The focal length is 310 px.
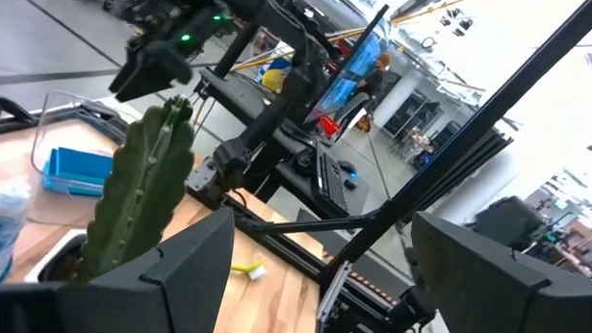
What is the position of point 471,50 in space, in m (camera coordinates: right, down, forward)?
(2.265, -1.501, 3.989)

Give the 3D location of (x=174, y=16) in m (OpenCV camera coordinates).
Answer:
(-0.177, -0.218, 0.454)

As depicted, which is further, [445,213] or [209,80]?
[445,213]

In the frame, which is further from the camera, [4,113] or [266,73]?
[266,73]

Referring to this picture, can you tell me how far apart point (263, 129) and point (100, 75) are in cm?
244.3

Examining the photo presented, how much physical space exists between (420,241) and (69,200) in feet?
2.064

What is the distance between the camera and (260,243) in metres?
0.778

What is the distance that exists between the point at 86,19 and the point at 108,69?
0.933 metres

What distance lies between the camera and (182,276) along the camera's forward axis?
6.8cm

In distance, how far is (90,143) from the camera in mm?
688

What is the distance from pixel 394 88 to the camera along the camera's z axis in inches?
180.34

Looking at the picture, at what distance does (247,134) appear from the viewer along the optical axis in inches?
28.24

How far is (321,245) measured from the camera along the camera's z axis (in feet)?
3.179

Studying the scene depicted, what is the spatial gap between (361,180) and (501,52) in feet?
11.460

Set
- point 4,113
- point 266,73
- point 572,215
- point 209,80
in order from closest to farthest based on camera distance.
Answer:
point 4,113
point 209,80
point 266,73
point 572,215

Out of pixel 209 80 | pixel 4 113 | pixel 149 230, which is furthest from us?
pixel 209 80

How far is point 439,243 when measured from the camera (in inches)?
3.48

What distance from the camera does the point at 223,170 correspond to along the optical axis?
72.3 cm

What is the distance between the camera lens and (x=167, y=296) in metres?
0.062

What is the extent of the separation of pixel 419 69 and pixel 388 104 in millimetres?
629

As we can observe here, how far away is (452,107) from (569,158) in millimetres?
1464

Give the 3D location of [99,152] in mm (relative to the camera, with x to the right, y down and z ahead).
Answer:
(-433, -31, 686)
